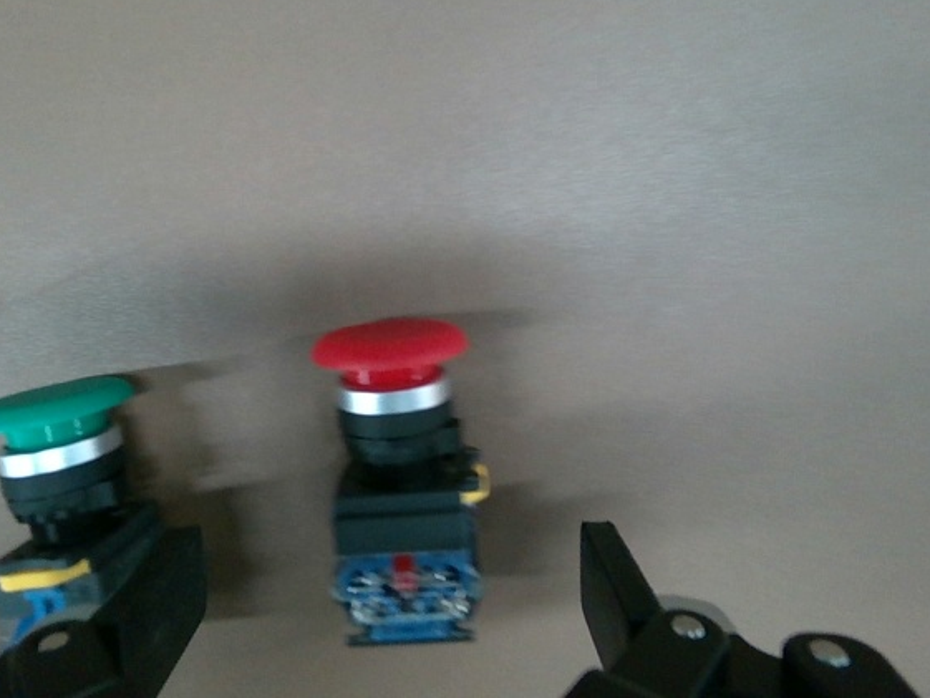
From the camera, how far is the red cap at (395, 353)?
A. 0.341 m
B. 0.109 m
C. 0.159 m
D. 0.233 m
C

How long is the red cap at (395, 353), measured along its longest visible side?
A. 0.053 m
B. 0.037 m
B

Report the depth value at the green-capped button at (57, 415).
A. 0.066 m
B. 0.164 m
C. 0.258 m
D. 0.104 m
B

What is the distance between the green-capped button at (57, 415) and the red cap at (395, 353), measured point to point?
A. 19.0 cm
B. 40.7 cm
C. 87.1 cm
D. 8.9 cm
D

